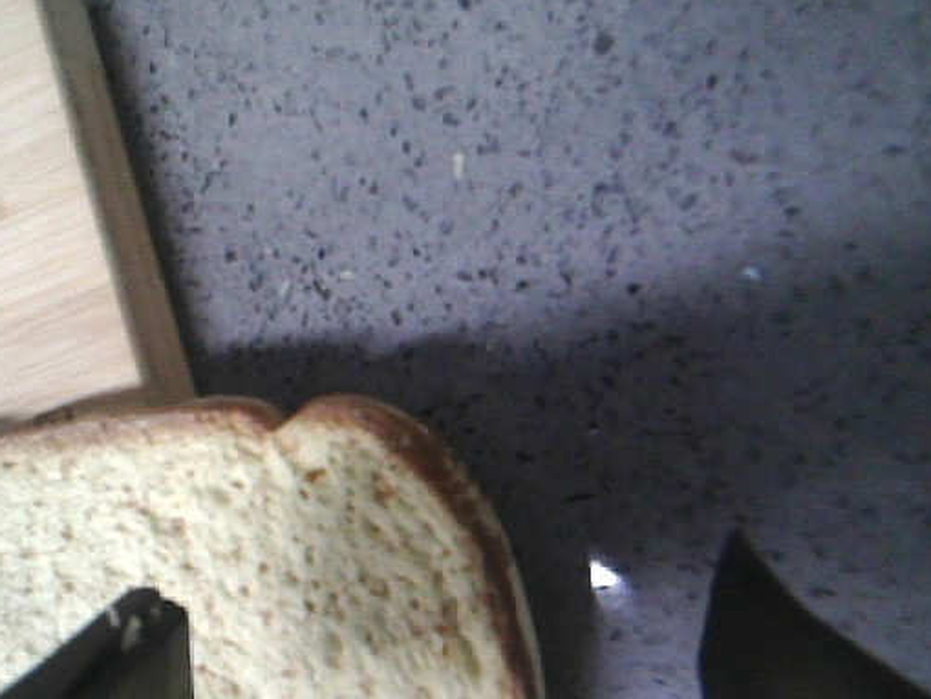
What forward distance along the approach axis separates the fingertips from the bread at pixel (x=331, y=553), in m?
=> 0.033m.
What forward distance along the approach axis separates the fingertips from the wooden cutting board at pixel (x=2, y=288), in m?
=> 0.086m.
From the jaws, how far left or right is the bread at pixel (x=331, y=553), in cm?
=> Left 1.8cm.
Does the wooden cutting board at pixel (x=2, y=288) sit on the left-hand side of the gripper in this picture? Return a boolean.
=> True
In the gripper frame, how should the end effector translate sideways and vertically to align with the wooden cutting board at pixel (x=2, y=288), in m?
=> Left 0.091m / up 0.026m.
